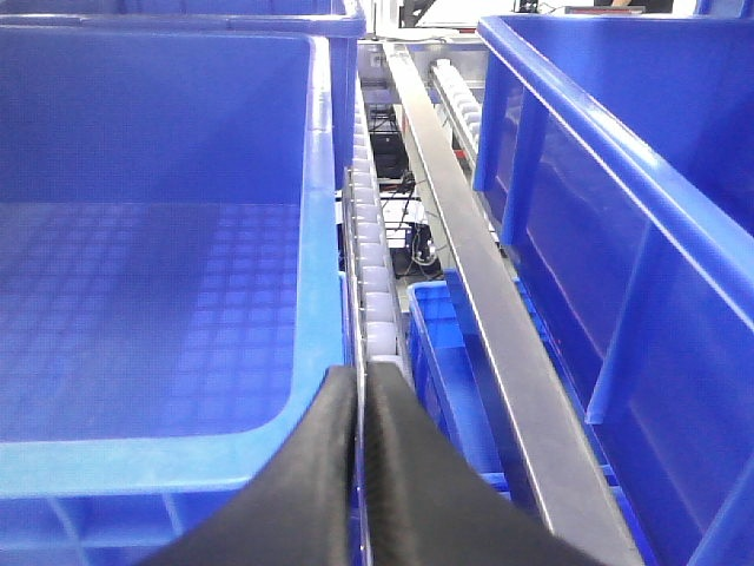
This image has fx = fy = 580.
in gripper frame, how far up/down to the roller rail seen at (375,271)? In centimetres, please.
down: 12.6cm

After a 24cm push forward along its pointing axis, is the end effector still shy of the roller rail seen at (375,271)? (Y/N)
Y

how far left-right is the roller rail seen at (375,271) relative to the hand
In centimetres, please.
right: 1.6cm

